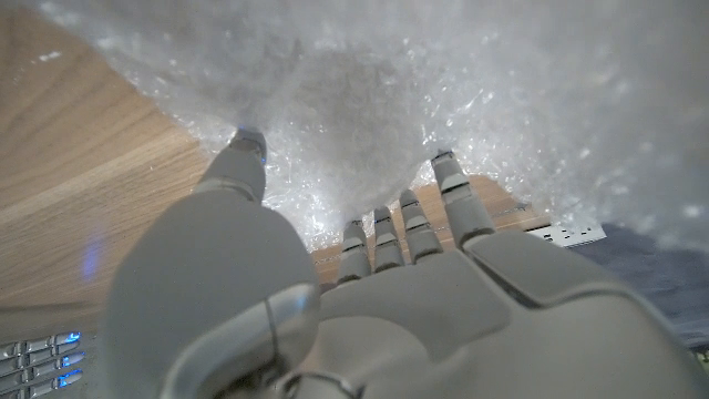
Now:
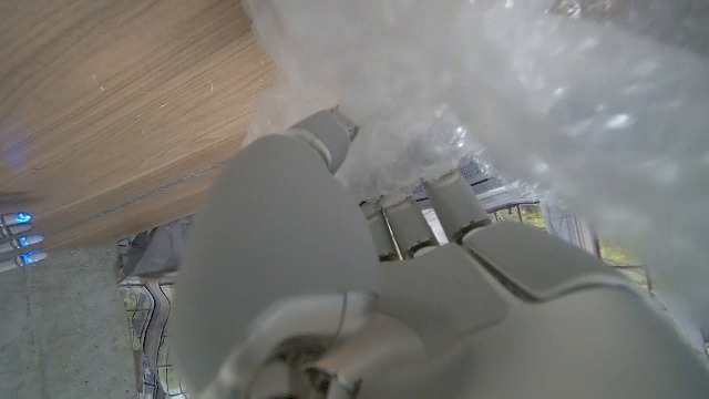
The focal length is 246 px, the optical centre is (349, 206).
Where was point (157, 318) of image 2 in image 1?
out of view
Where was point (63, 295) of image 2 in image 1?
out of view
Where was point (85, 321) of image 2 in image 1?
out of view
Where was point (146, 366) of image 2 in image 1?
out of view
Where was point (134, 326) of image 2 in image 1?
out of view
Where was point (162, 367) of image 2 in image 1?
out of view
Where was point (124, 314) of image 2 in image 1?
out of view
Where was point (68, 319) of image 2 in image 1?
out of view
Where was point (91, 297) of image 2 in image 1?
out of view
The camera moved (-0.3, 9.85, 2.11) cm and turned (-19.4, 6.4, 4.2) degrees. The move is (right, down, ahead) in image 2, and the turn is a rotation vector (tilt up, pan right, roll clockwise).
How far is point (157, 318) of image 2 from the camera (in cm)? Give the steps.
Same point in image 1: out of view, so can't triangulate
Estimated depth ≈ 80.4 cm
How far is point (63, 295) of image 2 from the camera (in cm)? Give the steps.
Same point in image 1: out of view, so can't triangulate
Estimated depth ≈ 75.8 cm
